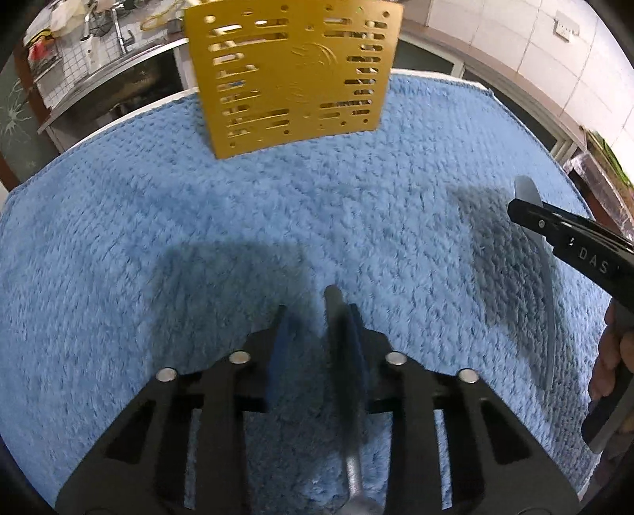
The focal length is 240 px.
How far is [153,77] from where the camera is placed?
2.041 ft

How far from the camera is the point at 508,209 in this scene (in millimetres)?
142

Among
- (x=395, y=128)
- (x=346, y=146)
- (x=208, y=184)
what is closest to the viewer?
(x=208, y=184)

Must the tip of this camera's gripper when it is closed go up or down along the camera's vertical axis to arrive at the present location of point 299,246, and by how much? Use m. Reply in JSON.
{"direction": "up", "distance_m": 0.039}

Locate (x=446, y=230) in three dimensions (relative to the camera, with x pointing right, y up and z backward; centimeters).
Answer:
(9.5, 1.6, -16.0)

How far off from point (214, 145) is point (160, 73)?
0.972 metres

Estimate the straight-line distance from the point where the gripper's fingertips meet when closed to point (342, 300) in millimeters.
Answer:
17

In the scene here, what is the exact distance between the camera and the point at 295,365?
11.5cm

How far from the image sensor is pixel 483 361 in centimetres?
11.7

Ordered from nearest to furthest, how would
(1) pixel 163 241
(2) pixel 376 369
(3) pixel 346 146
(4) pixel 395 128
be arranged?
(2) pixel 376 369 < (1) pixel 163 241 < (3) pixel 346 146 < (4) pixel 395 128

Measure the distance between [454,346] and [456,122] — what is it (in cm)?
27.2

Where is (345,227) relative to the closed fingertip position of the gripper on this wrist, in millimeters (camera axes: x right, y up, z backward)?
(19, 51, -26)

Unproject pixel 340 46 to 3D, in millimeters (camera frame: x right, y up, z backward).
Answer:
(17, 146, -127)

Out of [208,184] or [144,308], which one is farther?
[208,184]

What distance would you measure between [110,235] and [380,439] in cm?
23.1

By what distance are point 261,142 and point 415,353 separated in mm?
189

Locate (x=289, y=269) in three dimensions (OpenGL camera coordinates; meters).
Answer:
(-0.016, -0.009, -0.140)

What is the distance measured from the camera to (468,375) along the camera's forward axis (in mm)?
63

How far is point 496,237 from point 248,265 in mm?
190

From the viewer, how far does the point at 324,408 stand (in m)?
0.105

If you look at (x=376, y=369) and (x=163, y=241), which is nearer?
(x=376, y=369)

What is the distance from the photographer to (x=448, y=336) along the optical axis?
0.125 meters

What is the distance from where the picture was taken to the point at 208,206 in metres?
0.158

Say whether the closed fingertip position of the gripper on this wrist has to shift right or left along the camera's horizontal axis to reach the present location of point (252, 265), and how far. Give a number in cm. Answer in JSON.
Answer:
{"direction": "left", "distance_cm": 3.7}

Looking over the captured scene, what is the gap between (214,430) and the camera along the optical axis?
0.045 m

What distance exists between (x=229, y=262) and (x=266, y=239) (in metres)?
0.027

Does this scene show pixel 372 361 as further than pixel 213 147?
No
